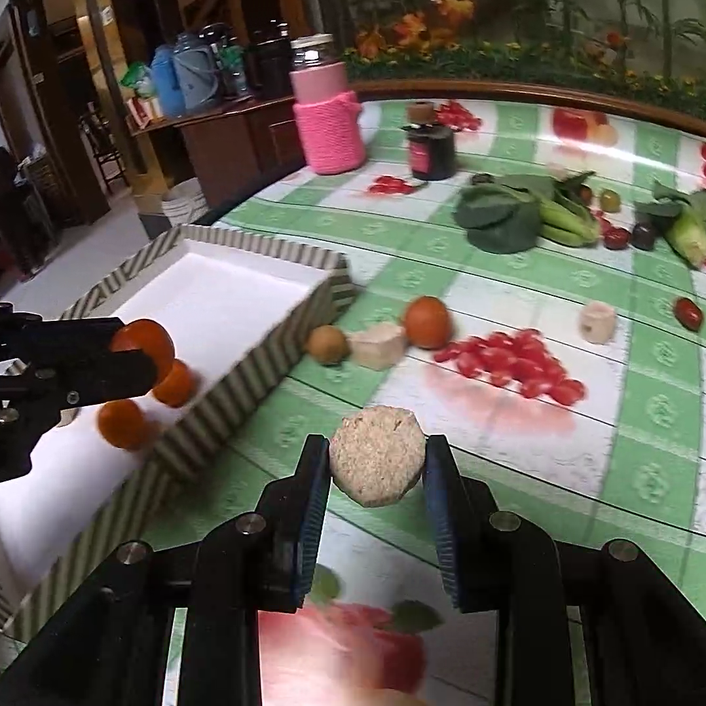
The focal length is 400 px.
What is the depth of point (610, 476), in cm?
17.1
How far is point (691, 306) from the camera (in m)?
0.222
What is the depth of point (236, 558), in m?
0.065
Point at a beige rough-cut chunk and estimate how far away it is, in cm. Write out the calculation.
Location: (378, 463)
Endpoints: (329, 456), (425, 456)
Size in pixels = 425 - 329 = 96 px
True size ~ 2.7 cm
Depth = focal length * true size / size in pixels = 400 * 2.7 / 96 = 11.2 cm
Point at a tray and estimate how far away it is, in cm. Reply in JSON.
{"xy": [259, 378], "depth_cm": 22.8}
